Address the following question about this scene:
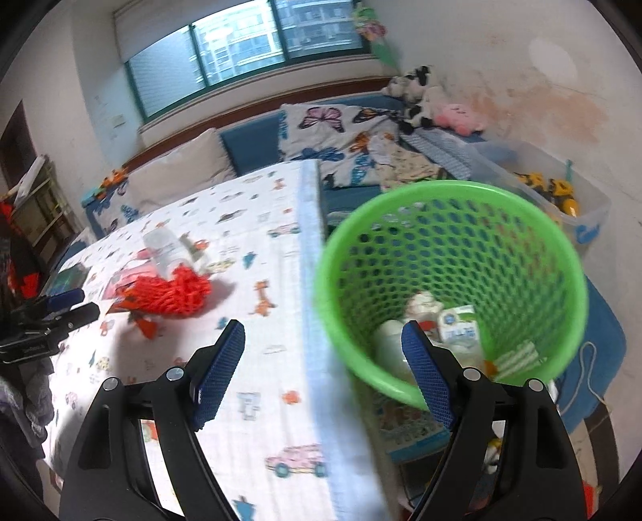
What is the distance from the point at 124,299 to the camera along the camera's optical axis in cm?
24.5

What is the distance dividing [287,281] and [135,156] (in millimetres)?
1870

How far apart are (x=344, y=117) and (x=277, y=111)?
353 millimetres

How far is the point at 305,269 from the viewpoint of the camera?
0.914 ft

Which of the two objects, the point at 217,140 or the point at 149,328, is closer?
the point at 149,328

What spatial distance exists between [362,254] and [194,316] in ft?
0.698

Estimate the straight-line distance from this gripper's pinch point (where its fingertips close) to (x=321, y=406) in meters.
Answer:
0.083

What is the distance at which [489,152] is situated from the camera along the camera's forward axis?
24.19 inches

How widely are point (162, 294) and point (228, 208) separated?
243 millimetres

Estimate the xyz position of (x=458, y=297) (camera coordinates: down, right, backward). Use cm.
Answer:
(6.6, 23.2, -37.4)

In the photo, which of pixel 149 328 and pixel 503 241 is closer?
pixel 149 328

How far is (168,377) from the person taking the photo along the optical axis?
0.216 feet

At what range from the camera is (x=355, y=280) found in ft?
0.924

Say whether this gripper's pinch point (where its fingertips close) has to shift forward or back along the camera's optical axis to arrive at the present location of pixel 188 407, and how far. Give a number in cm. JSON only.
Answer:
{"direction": "back", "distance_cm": 6.9}

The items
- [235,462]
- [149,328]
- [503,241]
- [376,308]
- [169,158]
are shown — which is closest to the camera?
[235,462]

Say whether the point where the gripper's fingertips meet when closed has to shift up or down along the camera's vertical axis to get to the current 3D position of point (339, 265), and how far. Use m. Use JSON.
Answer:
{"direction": "up", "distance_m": 0.030}

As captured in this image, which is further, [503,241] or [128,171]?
[128,171]

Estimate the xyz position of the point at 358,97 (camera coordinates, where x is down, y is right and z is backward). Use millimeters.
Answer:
(-850, 185, -1095)

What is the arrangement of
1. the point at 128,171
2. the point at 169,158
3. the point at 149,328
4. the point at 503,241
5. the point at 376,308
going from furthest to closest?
the point at 128,171 → the point at 169,158 → the point at 376,308 → the point at 503,241 → the point at 149,328

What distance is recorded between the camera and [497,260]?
28.1cm

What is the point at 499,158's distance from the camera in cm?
63.3

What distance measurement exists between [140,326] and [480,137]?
3.970 ft

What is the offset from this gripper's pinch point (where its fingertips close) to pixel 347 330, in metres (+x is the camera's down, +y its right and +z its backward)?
(0.020, 0.018, -0.060)

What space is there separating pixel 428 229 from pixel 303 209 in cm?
18.8

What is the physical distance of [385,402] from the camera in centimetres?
35.2

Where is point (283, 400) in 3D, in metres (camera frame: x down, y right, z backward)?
(0.114, -0.032, -0.173)

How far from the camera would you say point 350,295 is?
26.0 centimetres
